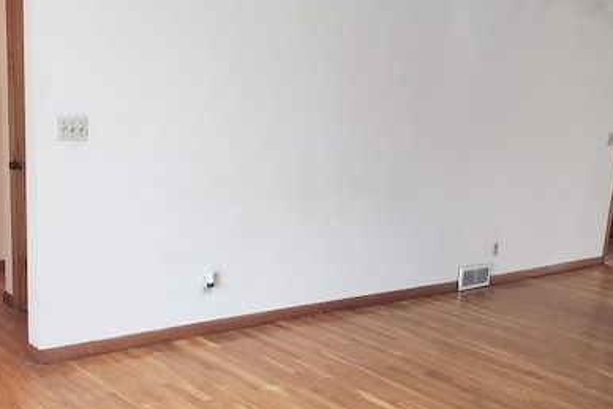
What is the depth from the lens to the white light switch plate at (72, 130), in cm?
366.8
